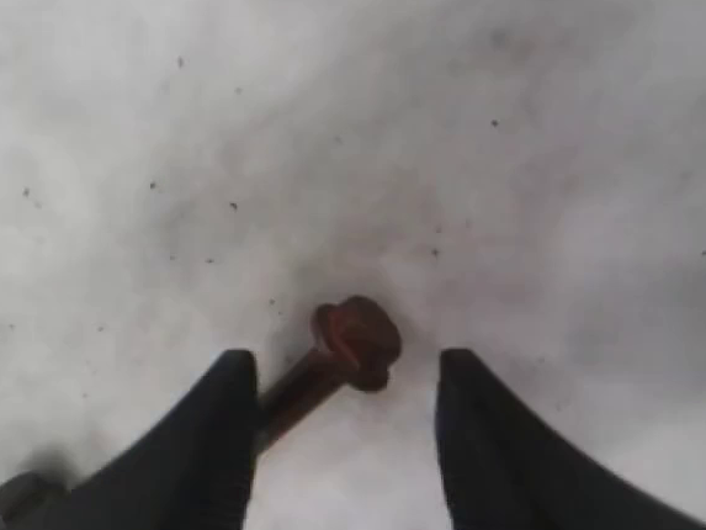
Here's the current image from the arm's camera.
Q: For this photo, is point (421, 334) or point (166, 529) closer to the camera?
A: Point (166, 529)
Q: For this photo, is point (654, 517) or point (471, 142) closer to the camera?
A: Point (654, 517)
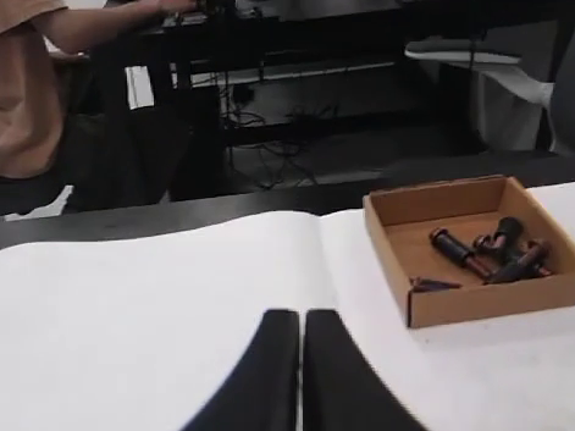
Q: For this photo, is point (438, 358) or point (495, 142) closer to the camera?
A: Point (438, 358)
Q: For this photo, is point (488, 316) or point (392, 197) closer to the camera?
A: Point (488, 316)
